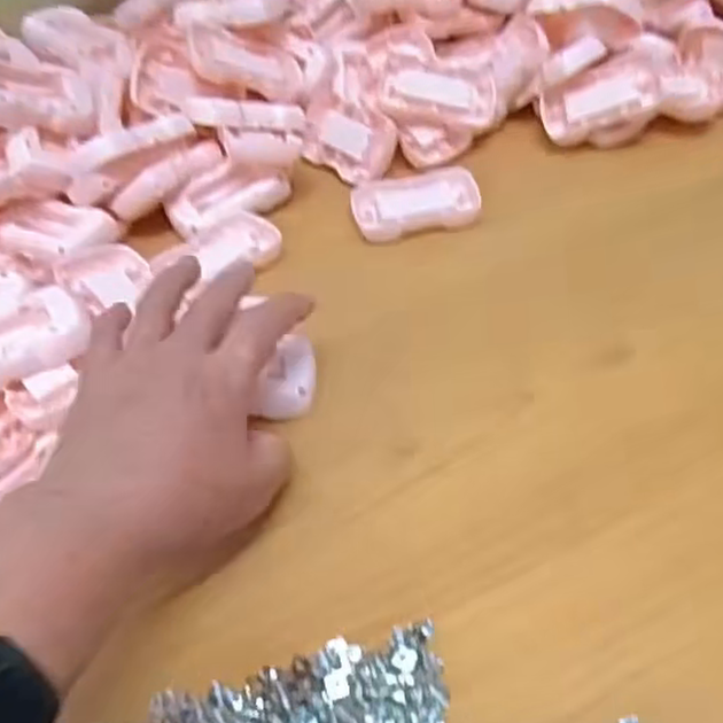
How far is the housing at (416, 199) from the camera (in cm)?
57.8
